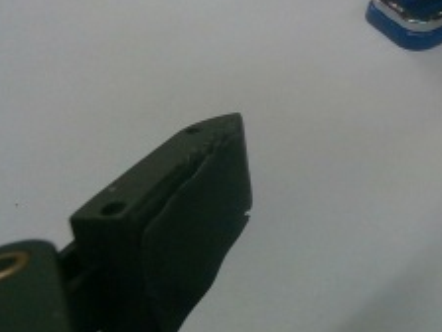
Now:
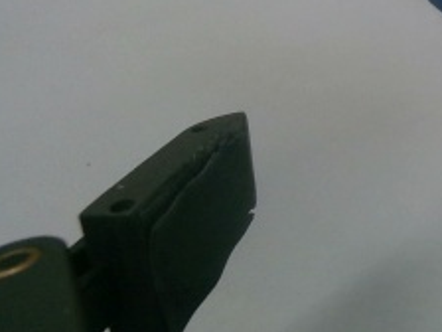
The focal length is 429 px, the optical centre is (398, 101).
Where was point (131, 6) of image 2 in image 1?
[69, 43]
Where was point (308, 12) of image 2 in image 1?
[249, 39]
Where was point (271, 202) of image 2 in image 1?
hidden
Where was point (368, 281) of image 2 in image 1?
[296, 296]
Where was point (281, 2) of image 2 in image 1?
[222, 31]
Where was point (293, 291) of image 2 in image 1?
[222, 312]
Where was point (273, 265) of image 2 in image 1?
hidden
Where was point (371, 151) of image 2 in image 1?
[305, 170]
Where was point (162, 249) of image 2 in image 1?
on the gripper
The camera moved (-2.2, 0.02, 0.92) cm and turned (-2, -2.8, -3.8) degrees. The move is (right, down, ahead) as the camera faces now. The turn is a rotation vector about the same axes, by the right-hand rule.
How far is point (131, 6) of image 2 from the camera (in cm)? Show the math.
Match in image 1: (69, 43)
Lens distortion: small
With the camera's turn undone = (69, 43) rotated by (2, 2.8, 3.8) degrees = (104, 10)
Disparity in x = 104 - 131 = -27 px
Pixels from centre = 104 - 398 = -294 px
Depth = (focal length * move right - pixels from centre * move ahead) / disparity = (429 * (-2.2) - (-294) * 0.92) / (-27) = (-943.8 - (-270.48)) / (-27) = -673.32 / (-27) = 24.9 cm
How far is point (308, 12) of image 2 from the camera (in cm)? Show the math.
Match in image 1: (249, 39)
Lens distortion: small
With the camera's turn undone = (249, 39) rotated by (2, 2.8, 3.8) degrees = (276, 16)
Disparity in x = 276 - 308 = -32 px
Pixels from centre = 276 - 398 = -122 px
Depth = (focal length * move right - pixels from centre * move ahead) / disparity = (429 * (-2.2) - (-122) * 0.92) / (-32) = (-943.8 - (-112.24)) / (-32) = -831.56 / (-32) = 26.0 cm
